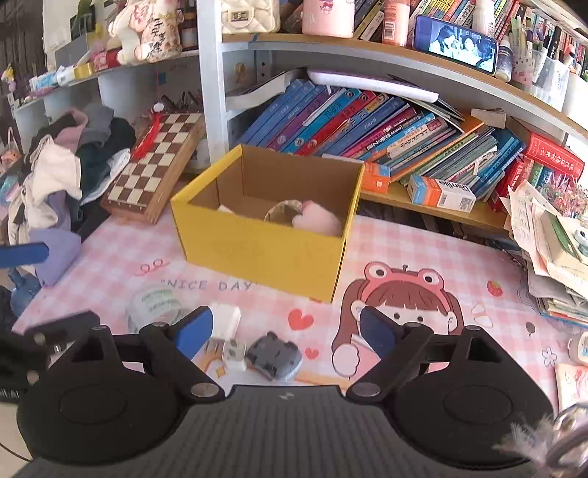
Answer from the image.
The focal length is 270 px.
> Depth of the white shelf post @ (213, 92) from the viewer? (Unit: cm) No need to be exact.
45 cm
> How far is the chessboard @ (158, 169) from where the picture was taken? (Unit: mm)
498 mm
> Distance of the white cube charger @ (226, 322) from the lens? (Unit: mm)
319 mm
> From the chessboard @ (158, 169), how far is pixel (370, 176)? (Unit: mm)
424 mm
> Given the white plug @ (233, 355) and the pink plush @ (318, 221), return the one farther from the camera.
the pink plush
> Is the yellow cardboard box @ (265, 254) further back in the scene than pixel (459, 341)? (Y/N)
Y
